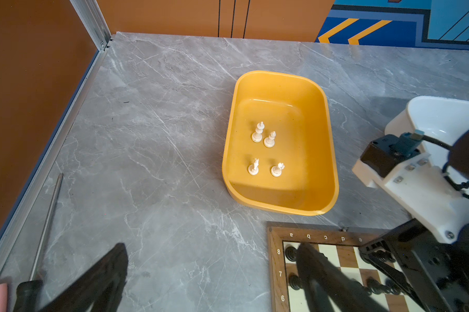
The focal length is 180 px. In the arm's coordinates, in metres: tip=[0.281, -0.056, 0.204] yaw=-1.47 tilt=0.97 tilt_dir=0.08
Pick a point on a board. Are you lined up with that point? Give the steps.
Board: at (337, 244)
Spot straight below the gripper: (207, 254)
Error right in the picture ≈ 0.191 m
Error up in the picture ≈ 0.012 m
Picture right, in the arm's axes = (cos(yaw), sin(yaw)) = (cos(-1.47), sin(-1.47)) = (0.101, -0.995)
Picture up, in the arm's axes = (-sin(yaw), cos(yaw)) = (0.995, 0.101)
Move = error right × picture right + error up × picture up = 0.191 × (0.101, -0.995) + 0.012 × (0.995, 0.101) = (0.031, -0.189) m
New position = tip + move = (0.281, -0.056) + (0.031, -0.189) = (0.312, -0.245) m
Length of the move = √(0.031² + (-0.189)²) = 0.192 m
Lined up (within 0.02 m)? 0.192 ≥ 0.02, so no
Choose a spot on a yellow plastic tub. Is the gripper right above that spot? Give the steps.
Yellow plastic tub: at (282, 100)
Spot straight below the gripper: (207, 254)
Error right in the picture ≈ 0.158 m
Error up in the picture ≈ 0.272 m
Picture right, in the arm's axes = (cos(yaw), sin(yaw)) = (cos(-1.47), sin(-1.47)) = (0.101, -0.995)
Picture up, in the arm's axes = (-sin(yaw), cos(yaw)) = (0.995, 0.101)
Move = error right × picture right + error up × picture up = 0.158 × (0.101, -0.995) + 0.272 × (0.995, 0.101) = (0.287, -0.130) m
New position = tip + move = (0.281, -0.056) + (0.287, -0.130) = (0.568, -0.186) m
Length of the move = √(0.287² + (-0.130)²) = 0.315 m
Lined up (within 0.02 m)? 0.315 ≥ 0.02, so no
